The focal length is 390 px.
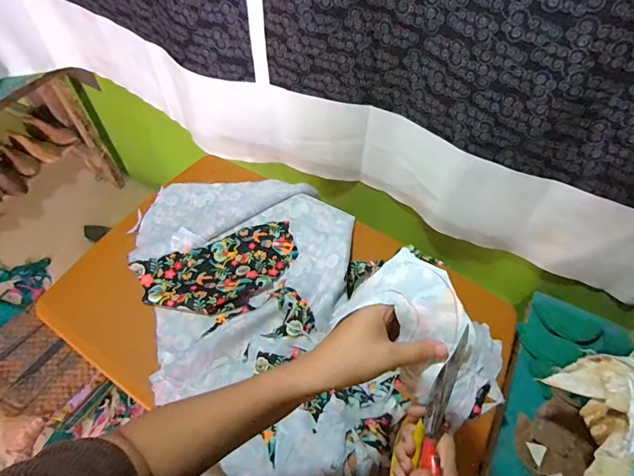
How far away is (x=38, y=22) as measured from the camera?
1036 mm

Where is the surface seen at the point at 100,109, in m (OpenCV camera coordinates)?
(-0.784, -0.463, 1.397)

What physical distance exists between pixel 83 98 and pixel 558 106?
1.443m

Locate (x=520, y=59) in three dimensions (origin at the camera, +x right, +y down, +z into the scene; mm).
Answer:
(294, -258, 560)

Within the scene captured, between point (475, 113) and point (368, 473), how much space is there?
0.588m

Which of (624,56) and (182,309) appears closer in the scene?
(624,56)

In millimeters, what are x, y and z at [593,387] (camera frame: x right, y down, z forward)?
(361, 195, 505)

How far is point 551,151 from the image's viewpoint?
2.080ft

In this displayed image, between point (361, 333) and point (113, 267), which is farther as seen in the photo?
point (113, 267)

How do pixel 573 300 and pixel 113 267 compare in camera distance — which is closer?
pixel 113 267

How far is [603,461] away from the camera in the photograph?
17.28 inches

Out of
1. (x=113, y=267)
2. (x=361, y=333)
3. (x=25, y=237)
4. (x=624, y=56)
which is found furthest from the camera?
(x=25, y=237)

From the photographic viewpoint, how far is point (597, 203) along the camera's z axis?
702 mm

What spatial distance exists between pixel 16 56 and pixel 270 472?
1234 millimetres

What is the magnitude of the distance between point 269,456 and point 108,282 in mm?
436

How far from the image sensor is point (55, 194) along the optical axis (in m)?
1.497

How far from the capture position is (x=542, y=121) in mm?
603

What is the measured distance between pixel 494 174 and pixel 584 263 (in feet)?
0.876

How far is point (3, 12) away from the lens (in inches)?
39.73

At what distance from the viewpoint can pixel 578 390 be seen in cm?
51.3

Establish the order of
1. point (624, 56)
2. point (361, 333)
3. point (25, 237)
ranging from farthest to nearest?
point (25, 237) → point (624, 56) → point (361, 333)

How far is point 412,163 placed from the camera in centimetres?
87.0

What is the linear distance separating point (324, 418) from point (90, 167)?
1.458 m
